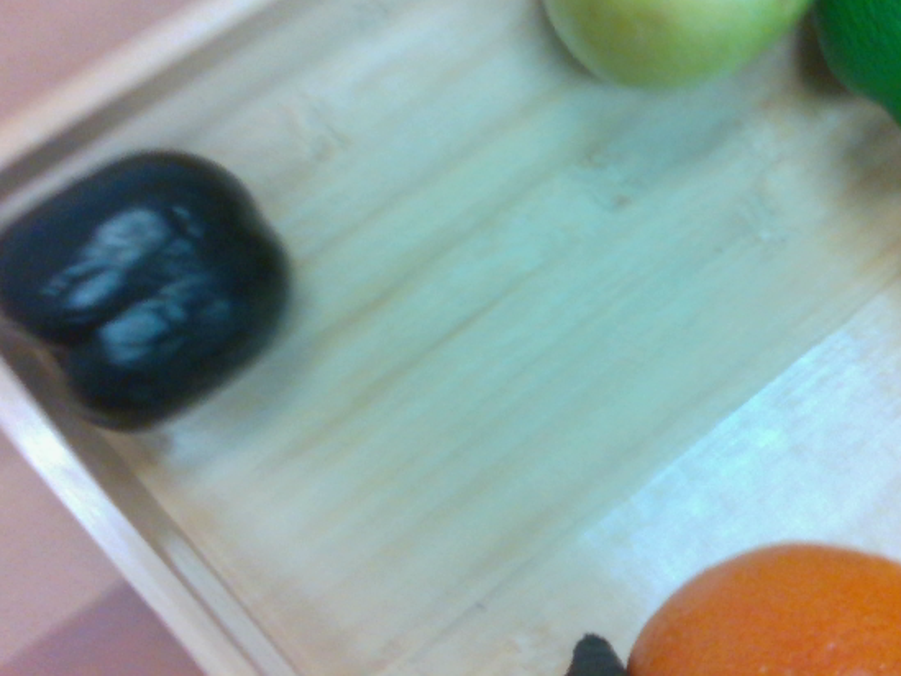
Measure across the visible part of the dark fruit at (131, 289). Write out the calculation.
Real size ~ 5.3 cm
Endpoints: (50, 347), (251, 205)
Size in pixels = sqrt((251 - 50)**2 + (347 - 205)**2) = 246 px
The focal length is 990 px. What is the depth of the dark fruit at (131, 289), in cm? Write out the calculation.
Distance = focal length * real size / size in pixels = 990 * 5.3 / 246 = 21.3 cm
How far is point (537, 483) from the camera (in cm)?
26.8
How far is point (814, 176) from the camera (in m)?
0.289
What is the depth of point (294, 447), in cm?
25.5
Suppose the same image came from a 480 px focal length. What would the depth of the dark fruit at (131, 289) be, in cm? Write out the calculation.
Distance = focal length * real size / size in pixels = 480 * 5.3 / 246 = 10.3 cm
